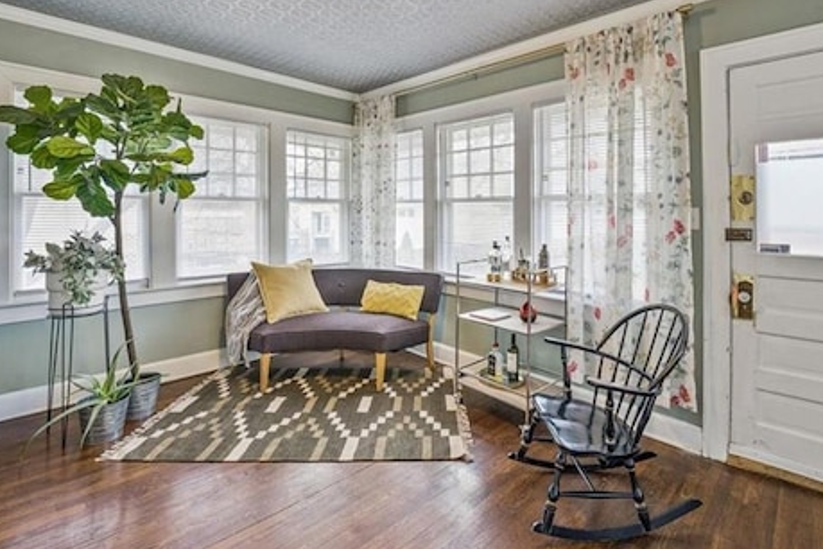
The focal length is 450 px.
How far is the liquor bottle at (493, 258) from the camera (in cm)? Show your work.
Opposite edges: (495, 239), (494, 282)
Physical span ~ 31.9 cm
Apparent span = sqrt((495 - 494)**2 + (282 - 239)**2) = 43 px
Distance = focal length * physical span / apparent span = 450 * 31.9 / 43 = 333.8 cm
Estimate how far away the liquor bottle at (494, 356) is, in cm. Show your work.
Opposite edges: (495, 337), (495, 377)
Physical span ~ 27.0 cm
Apparent span = 377 - 337 = 40 px
Distance = focal length * physical span / apparent span = 450 * 27.0 / 40 = 303.8 cm
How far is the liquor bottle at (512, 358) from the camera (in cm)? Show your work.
Opposite edges: (512, 333), (512, 383)
Physical span ~ 32.7 cm
Apparent span = 383 - 333 = 50 px
Distance = focal length * physical span / apparent span = 450 * 32.7 / 50 = 294.3 cm
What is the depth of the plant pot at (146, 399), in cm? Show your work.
Opposite edges: (149, 371), (139, 422)
Physical span ~ 33.0 cm
Apparent span = sqrt((149 - 139)**2 + (422 - 371)**2) = 52 px
Distance = focal length * physical span / apparent span = 450 * 33.0 / 52 = 285.6 cm
